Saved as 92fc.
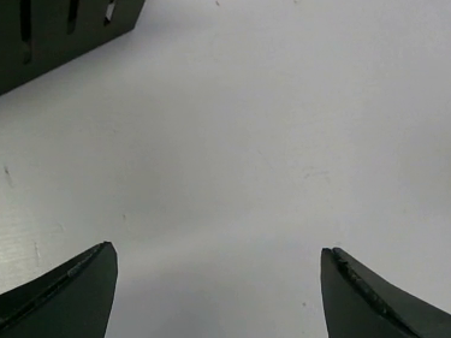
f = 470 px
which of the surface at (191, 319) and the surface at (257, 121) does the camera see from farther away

the surface at (257, 121)

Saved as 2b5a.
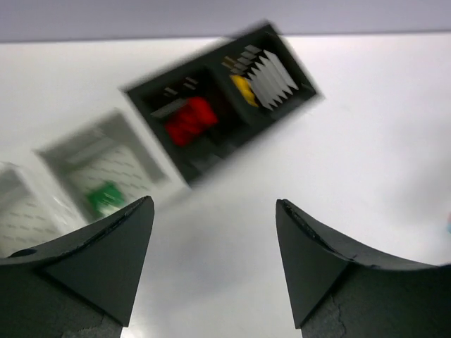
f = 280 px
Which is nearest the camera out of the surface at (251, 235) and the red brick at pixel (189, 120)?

the red brick at pixel (189, 120)

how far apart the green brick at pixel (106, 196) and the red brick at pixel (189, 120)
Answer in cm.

13.0 cm

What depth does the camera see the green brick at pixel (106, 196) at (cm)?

31.3 cm

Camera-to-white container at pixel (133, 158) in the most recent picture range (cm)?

34.1 cm

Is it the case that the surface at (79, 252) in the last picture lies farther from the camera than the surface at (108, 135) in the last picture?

no

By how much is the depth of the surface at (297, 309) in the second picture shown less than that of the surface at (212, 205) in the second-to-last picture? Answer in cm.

26.8 cm

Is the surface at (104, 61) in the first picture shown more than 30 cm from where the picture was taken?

yes

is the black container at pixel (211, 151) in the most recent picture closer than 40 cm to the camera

yes

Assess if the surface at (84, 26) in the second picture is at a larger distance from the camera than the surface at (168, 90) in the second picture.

yes

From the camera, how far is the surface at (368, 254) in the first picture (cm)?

42.1 cm

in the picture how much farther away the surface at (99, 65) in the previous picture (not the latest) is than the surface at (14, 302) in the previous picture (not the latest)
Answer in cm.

27.4 cm

